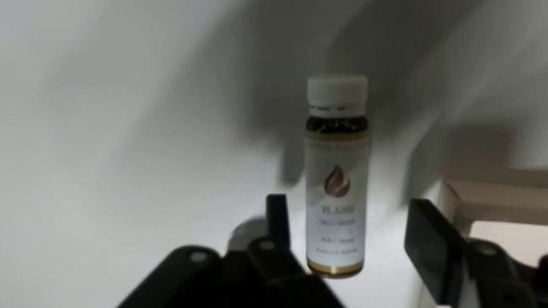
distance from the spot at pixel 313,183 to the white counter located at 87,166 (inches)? 4.2
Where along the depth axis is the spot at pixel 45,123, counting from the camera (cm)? 20.1
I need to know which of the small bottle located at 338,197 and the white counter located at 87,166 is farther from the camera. white counter
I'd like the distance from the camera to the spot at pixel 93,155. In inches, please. 7.9
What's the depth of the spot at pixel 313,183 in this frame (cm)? 16.4
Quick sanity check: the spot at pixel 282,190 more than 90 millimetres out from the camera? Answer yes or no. Yes.
